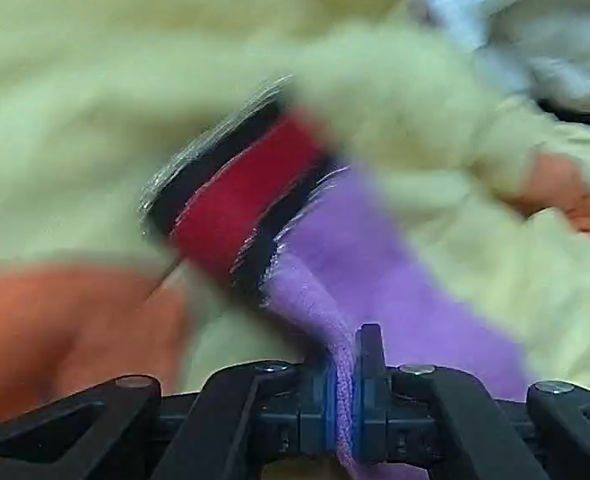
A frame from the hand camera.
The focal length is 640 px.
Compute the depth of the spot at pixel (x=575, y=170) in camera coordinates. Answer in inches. ~14.2 inches
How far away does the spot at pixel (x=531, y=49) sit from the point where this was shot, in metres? ~0.443 metres
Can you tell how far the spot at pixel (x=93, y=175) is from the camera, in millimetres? ~144 millimetres
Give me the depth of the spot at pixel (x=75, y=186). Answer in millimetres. ~140 millimetres
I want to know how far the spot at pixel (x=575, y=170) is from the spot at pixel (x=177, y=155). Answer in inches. ~11.1 inches
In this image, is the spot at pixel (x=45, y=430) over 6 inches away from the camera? nope
